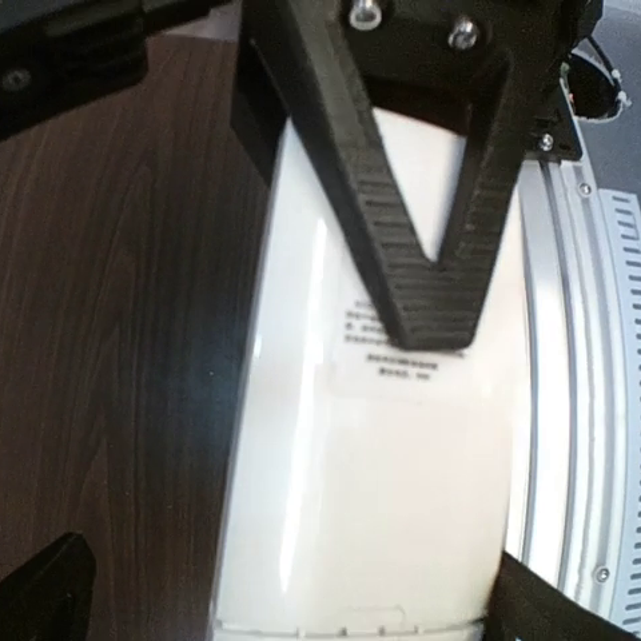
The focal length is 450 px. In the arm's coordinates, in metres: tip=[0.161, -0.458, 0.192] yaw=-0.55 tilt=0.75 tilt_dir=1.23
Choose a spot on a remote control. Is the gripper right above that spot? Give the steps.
Remote control: at (366, 494)
Going straight down, the gripper lands at: (275, 567)
Offset right in the image: about 0.020 m
Offset up in the image: about 0.018 m
Image right, in the arm's axes = (cos(yaw), sin(yaw)) = (cos(-0.55), sin(-0.55)) = (0.853, -0.523)
Image up, in the arm's axes = (-sin(yaw), cos(yaw)) = (0.523, 0.853)
Move = offset right * image right + offset up * image up = 0.020 * (0.853, -0.523) + 0.018 * (0.523, 0.853) = (0.026, 0.005) m
New position = tip + move = (0.161, -0.458) + (0.026, 0.005) = (0.187, -0.453) m
Distance to move = sqrt(0.026^2 + 0.005^2) = 0.026 m
Lined up (within 0.02 m)? 0.026 >= 0.02, so no
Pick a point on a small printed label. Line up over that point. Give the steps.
Small printed label: at (394, 350)
Going straight down, the gripper lands at: (275, 567)
Offset right in the image: about 0.025 m
Offset up in the image: about 0.043 m
Image right, in the arm's axes = (cos(yaw), sin(yaw)) = (cos(-0.55), sin(-0.55)) = (0.853, -0.523)
Image up, in the arm's axes = (-sin(yaw), cos(yaw)) = (0.523, 0.853)
Move = offset right * image right + offset up * image up = 0.025 * (0.853, -0.523) + 0.043 * (0.523, 0.853) = (0.044, 0.024) m
New position = tip + move = (0.161, -0.458) + (0.044, 0.024) = (0.205, -0.434) m
Distance to move = sqrt(0.044^2 + 0.024^2) = 0.050 m
Lined up before the move (within 0.02 m)? 0.050 >= 0.02, so no
